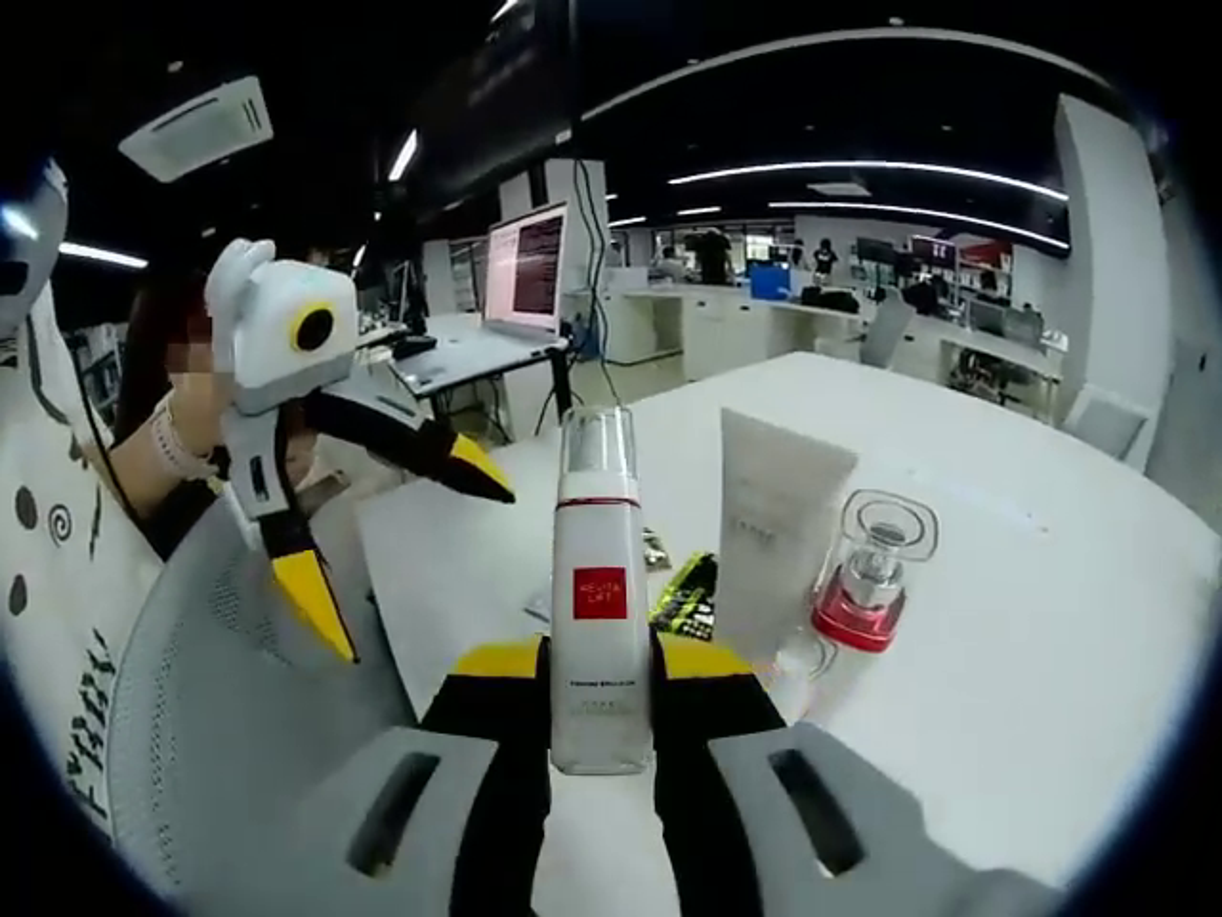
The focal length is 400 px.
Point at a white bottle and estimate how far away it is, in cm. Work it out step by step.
Position in the image: (600, 597)
Endpoints: (554, 591), (646, 591)
Span in the image = 646 - 554 = 92 px
Actual span ≈ 2.7 cm
Depth = focal length · actual span / span in the image = 400 · 2.7 / 92 = 11.7 cm
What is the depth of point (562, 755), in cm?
7.9
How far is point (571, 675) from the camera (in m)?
0.097
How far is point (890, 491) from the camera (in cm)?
40.1
